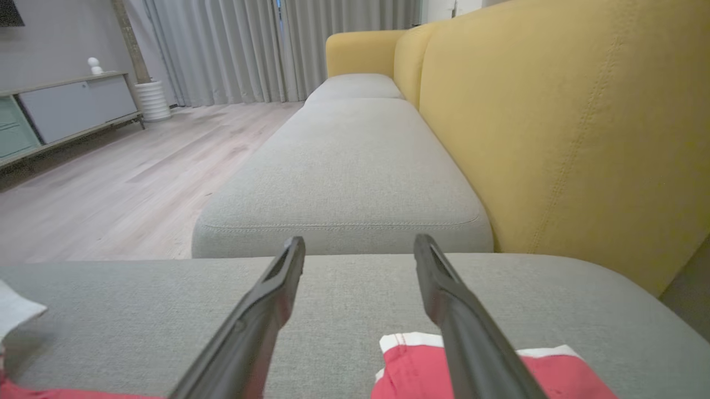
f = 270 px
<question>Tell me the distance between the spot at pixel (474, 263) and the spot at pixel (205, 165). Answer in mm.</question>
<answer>1701 millimeters.</answer>
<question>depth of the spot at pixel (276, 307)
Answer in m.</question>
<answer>0.076 meters.</answer>
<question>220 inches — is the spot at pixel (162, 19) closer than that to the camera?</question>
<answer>Yes.</answer>
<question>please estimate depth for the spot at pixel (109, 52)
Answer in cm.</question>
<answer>252.9 centimeters.</answer>
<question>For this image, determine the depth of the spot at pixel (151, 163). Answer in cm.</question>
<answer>173.6 centimeters.</answer>
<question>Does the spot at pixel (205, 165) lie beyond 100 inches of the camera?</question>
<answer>No.</answer>
